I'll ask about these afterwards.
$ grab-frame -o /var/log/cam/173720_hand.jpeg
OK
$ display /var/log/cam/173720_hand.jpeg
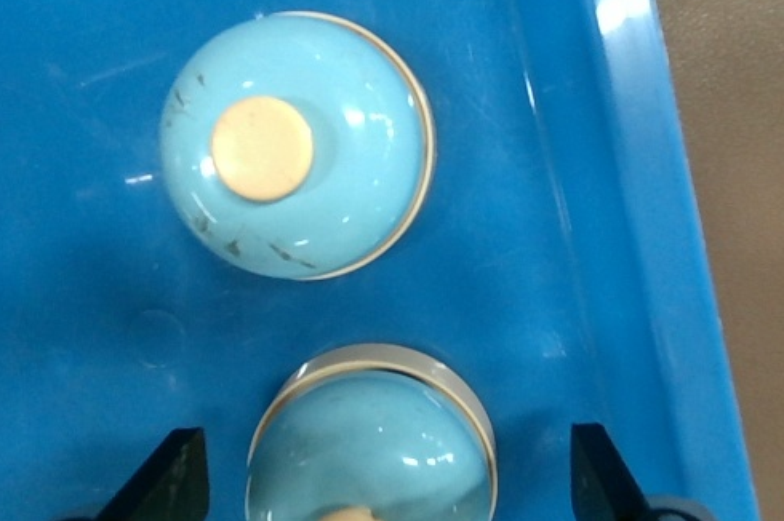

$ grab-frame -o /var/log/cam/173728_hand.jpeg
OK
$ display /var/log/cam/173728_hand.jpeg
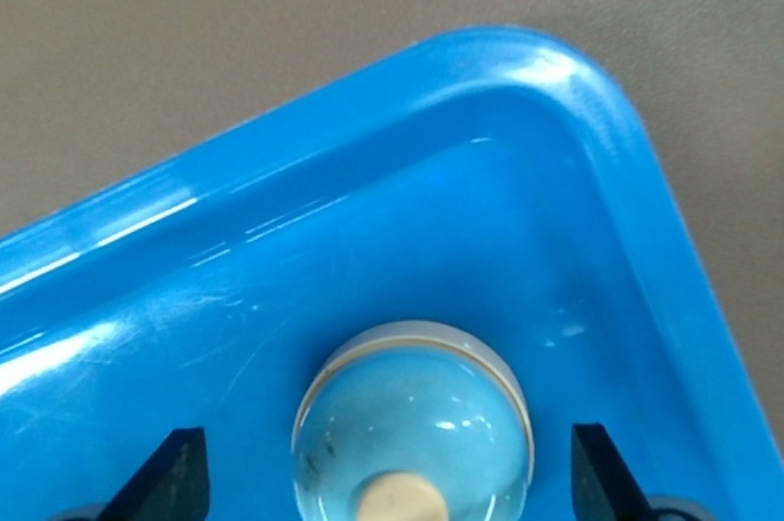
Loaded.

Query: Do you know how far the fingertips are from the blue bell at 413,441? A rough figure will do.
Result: 3 cm.
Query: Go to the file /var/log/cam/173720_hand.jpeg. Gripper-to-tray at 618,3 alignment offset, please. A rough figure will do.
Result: 5 cm right, then 11 cm up.
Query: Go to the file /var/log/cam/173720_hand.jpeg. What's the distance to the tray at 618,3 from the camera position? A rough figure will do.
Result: 12 cm.
